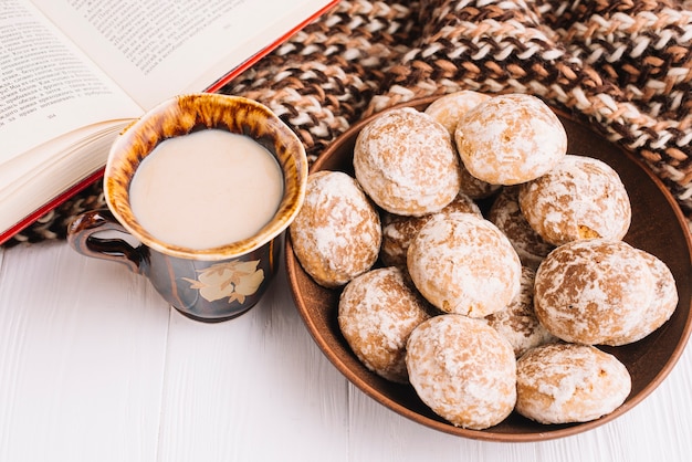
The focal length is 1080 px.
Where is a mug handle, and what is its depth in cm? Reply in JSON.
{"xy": [105, 244], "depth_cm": 50.3}
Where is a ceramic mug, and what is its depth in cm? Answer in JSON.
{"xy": [187, 265], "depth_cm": 47.8}
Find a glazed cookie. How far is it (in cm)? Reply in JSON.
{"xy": [594, 291], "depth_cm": 46.2}
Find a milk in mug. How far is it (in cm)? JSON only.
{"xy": [206, 189], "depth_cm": 47.9}
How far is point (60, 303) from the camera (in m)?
0.55
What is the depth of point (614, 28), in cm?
56.0
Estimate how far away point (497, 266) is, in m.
0.47
